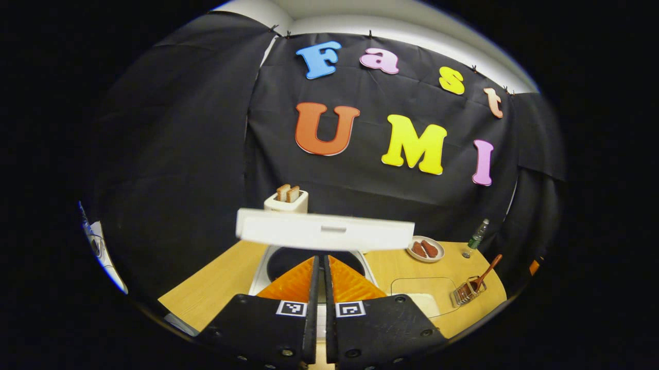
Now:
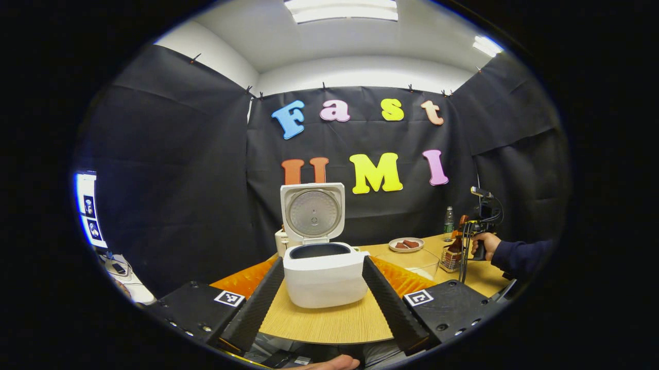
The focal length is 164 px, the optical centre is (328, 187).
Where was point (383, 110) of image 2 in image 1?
[441, 76]
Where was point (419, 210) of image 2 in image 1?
[448, 206]
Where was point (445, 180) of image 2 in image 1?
[488, 181]
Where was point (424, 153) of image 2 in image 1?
[476, 141]
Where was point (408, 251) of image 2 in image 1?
[424, 261]
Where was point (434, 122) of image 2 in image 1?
[494, 112]
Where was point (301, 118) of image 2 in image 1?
[335, 59]
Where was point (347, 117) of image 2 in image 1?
[395, 70]
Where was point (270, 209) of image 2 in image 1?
[270, 160]
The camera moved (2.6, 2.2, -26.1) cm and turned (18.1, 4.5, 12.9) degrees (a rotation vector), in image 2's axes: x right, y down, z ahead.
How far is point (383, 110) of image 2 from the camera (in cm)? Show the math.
Match in image 1: (441, 76)
Lens distortion: too large to triangulate
Depth ≈ 108.9 cm
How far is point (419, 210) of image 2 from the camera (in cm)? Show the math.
Match in image 1: (448, 206)
Lens distortion: too large to triangulate
Depth ≈ 99.9 cm
